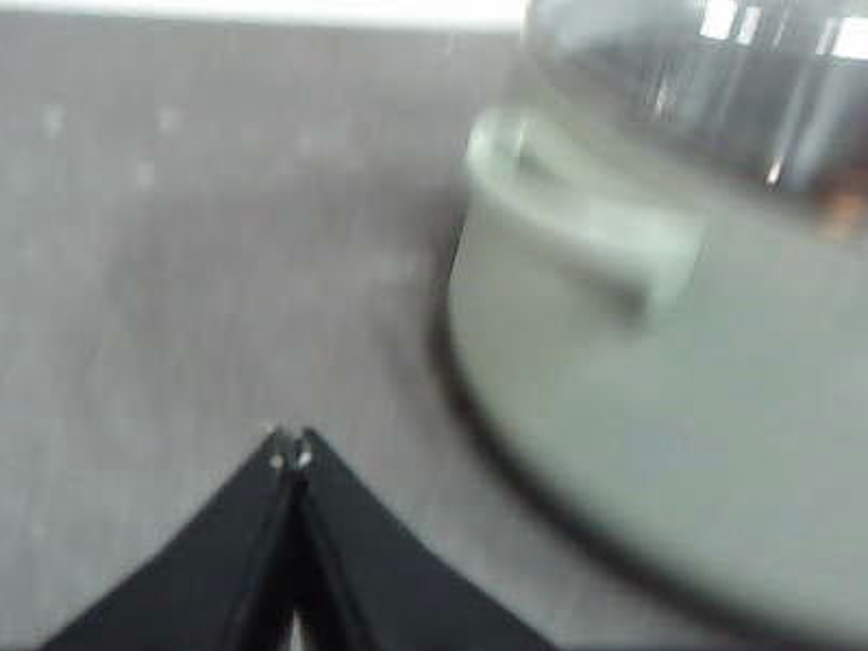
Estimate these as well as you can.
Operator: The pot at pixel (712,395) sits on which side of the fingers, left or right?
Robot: right
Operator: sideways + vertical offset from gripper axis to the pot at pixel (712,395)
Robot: 0.110 metres to the right; 0.052 metres down
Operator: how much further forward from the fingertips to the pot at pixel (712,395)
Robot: 0.117 metres
